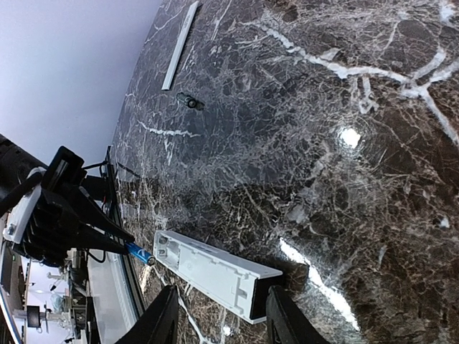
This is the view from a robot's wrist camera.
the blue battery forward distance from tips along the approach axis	90 millimetres
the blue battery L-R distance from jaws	Left 75 millimetres
